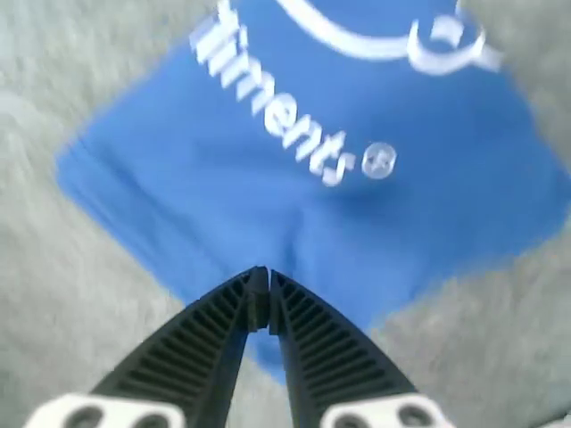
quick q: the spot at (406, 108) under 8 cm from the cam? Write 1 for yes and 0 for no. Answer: 0
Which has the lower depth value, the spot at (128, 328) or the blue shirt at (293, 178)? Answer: The blue shirt at (293, 178)
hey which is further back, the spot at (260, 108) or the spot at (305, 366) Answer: The spot at (260, 108)
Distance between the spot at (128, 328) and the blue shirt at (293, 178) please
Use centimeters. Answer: ~11.9 cm
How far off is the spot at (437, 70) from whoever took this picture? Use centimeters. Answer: ~16.2 cm
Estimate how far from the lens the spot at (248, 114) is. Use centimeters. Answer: ~17.0 cm
